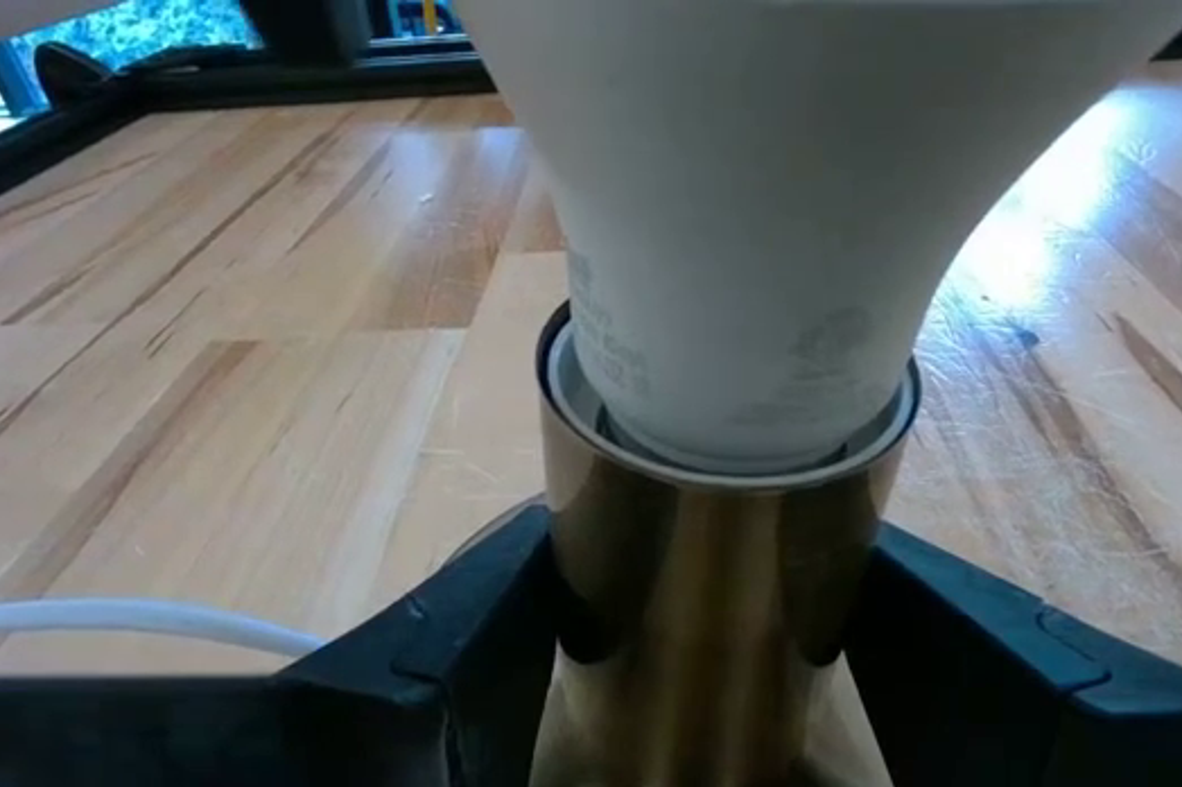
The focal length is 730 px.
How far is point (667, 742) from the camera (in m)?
0.100
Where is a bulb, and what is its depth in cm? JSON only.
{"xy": [783, 143], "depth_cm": 4.4}
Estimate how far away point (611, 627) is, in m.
0.089
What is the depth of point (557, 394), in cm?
7.8
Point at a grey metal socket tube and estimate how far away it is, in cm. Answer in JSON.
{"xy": [708, 561], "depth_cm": 7.5}
